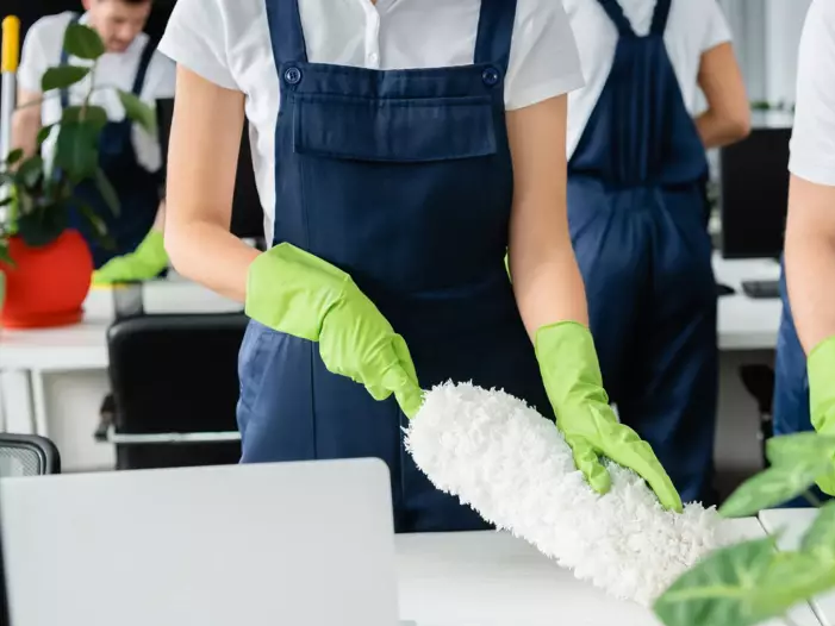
Which one is less deep in the scene, point (205, 32) or the white microfiber duster?
=> The white microfiber duster is the nearer one.
I want the one farther from the camera, the green rubber glove near (593, 412) or point (212, 621).
=> Farther: the green rubber glove near (593, 412)
What's the depth of point (282, 613) in this frame?
=> 5.9 feet or so.
what depth is point (518, 38) at
=> Point (518, 38) sits about 8.0 feet away.
Measure the straight-line distance from the green rubber glove near (593, 412) to the white microfiber duster near (553, 493).
=> Around 0.9 feet, point to point.
what is distance between point (518, 38) and point (282, 613)
=> That's roughly 3.1 feet.
